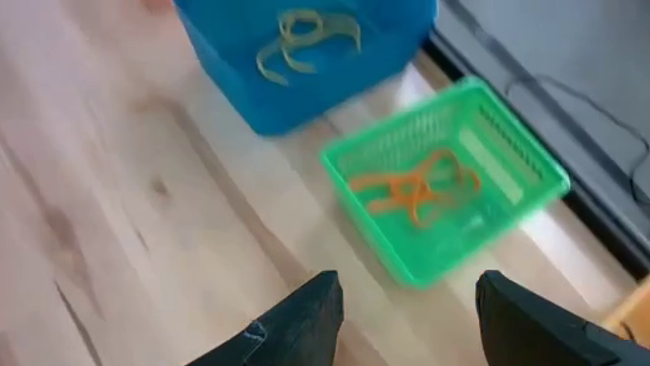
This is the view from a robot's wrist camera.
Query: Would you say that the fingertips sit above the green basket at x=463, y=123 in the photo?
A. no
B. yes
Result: A. no
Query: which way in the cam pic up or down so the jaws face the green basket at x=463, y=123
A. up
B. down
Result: A. up
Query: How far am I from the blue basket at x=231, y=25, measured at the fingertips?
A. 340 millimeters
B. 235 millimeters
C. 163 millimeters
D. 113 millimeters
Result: A. 340 millimeters
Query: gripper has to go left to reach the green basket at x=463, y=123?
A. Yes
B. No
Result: B. No
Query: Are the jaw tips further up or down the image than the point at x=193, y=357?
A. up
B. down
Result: A. up
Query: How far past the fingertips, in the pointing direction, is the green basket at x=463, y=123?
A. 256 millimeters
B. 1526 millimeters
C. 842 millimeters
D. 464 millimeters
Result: A. 256 millimeters
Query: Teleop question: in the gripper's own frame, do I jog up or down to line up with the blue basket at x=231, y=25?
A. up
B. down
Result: A. up
